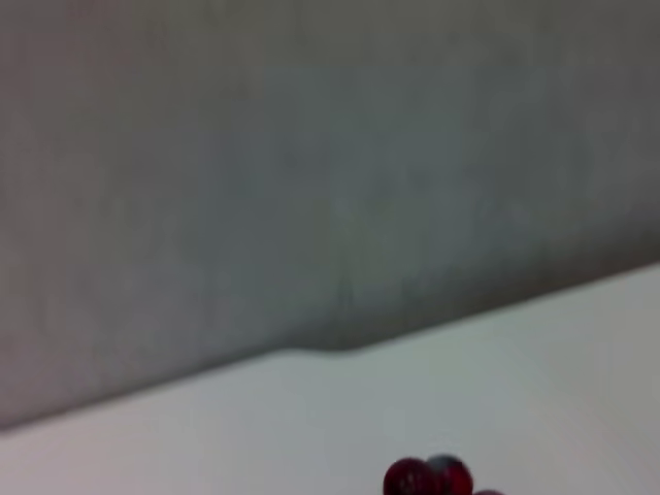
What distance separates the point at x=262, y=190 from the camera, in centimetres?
40 centimetres
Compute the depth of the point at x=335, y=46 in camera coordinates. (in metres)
0.39 metres
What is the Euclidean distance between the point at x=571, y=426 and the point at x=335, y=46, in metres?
0.26 metres
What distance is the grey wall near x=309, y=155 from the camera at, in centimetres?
40 centimetres
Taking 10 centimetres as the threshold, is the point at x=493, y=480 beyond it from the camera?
yep
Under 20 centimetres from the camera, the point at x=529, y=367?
nope
